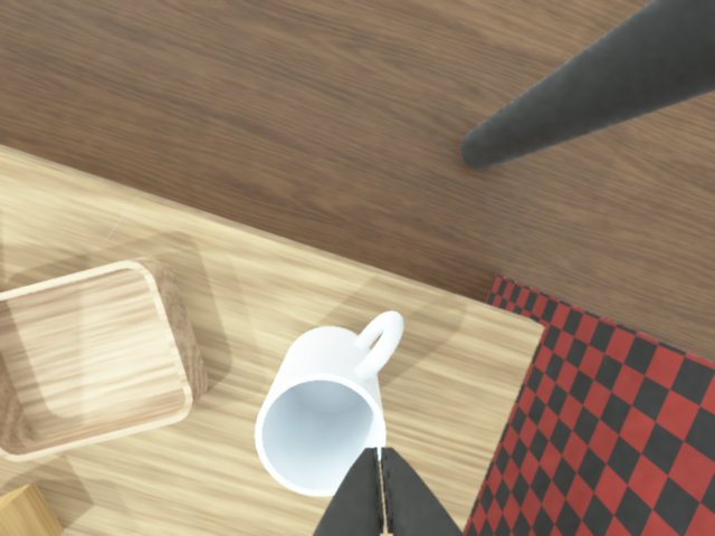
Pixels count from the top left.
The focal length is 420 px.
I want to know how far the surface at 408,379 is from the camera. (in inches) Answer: The camera is 12.0 inches from the surface at 408,379.
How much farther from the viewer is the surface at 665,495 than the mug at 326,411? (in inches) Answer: About 2.7 inches further away.
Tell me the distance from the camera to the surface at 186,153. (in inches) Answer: I'd say 34.9 inches.
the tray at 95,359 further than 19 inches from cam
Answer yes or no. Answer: no
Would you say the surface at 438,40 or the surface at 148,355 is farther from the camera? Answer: The more distant is the surface at 438,40.
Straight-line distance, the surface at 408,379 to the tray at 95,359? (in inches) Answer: ~8.9 inches
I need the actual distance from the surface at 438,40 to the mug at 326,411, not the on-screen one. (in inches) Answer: The distance is about 32.5 inches.
